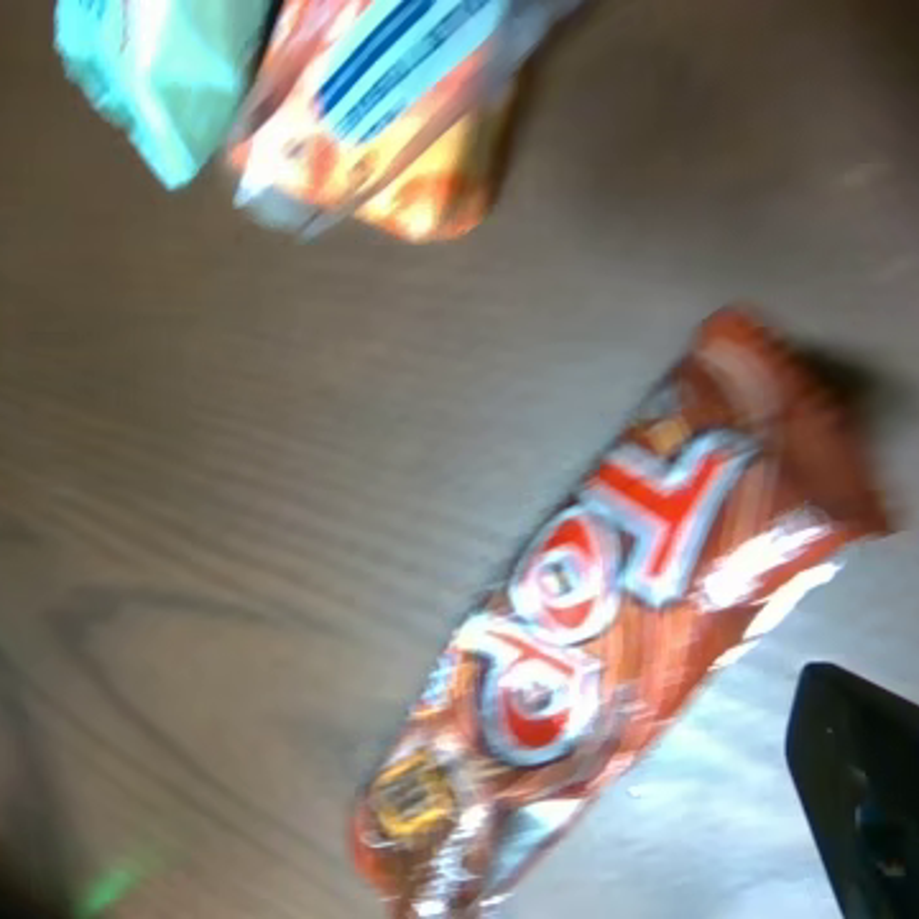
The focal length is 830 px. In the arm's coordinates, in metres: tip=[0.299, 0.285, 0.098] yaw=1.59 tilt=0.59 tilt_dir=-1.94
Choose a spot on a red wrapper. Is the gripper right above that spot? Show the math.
Red wrapper: pixel (726, 499)
Spot straight below the gripper: (575, 552)
Offset right in the picture ≈ 0.026 m
Offset up in the picture ≈ 0.016 m
Picture right, in the arm's axes = (cos(yaw), sin(yaw)) = (cos(1.59), sin(1.59)) = (-0.019, 1.000)
Picture up, in the arm's axes = (-sin(yaw), cos(yaw)) = (-1.000, -0.019)
Move = offset right × picture right + offset up × picture up = 0.026 × (-0.019, 1.000) + 0.016 × (-1.000, -0.019) = (-0.016, 0.026) m
New position = tip + move = (0.299, 0.285) + (-0.016, 0.026) = (0.283, 0.311) m
Length of the move = √((-0.016)² + 0.026²) = 0.031 m
Lined up (within 0.02 m)? 0.031 ≥ 0.02, so no
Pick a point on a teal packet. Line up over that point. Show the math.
Teal packet: pixel (159, 54)
Spot straight below the gripper: (575, 552)
Offset right in the picture ≈ -0.083 m
Offset up in the picture ≈ 0.098 m
Picture right, in the arm's axes = (cos(yaw), sin(yaw)) = (cos(1.59), sin(1.59)) = (-0.019, 1.000)
Picture up, in the arm's axes = (-sin(yaw), cos(yaw)) = (-1.000, -0.019)
Move = offset right × picture right + offset up × picture up = -0.083 × (-0.019, 1.000) + 0.098 × (-1.000, -0.019) = (-0.096, -0.085) m
New position = tip + move = (0.299, 0.285) + (-0.096, -0.085) = (0.203, 0.200) m
Length of the move = √((-0.096)² + (-0.085)²) = 0.128 m
Lined up before the move (within 0.02 m)? 0.128 ≥ 0.02, so no
